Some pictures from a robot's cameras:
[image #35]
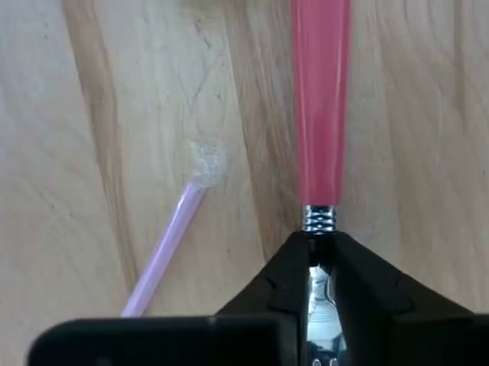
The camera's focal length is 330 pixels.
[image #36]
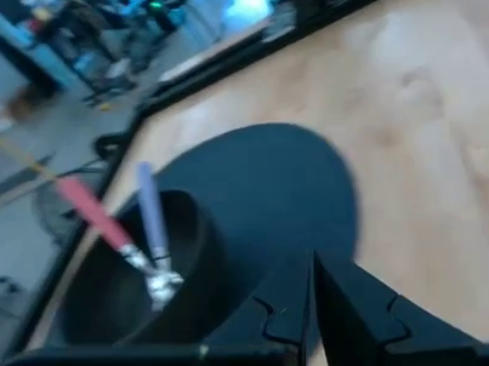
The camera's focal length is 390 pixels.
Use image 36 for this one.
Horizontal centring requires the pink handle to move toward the right.
